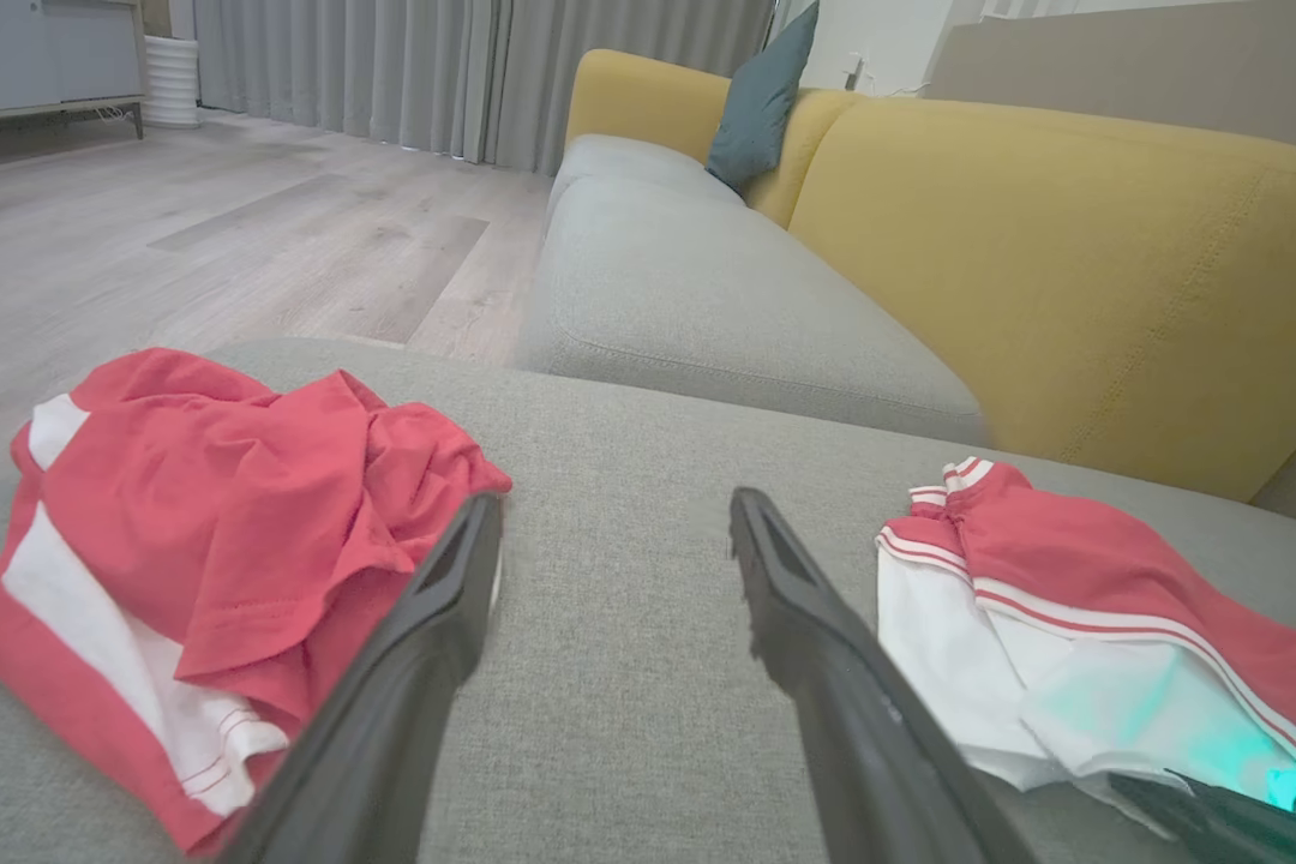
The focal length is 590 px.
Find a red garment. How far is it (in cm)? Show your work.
Pixel: (235, 508)
Edges: (47, 722), (334, 373)
Size in the image = √((334 - 47)² + (722 - 373)²) = 452 px
Actual size ≈ 15.9 cm
Depth = focal length × actual size / size in the image = 590 × 15.9 / 452 = 20.8 cm
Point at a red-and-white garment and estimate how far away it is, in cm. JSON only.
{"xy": [1089, 667], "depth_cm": 25.1}
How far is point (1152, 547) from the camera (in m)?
0.290
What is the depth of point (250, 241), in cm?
156.1
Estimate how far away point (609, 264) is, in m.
0.759
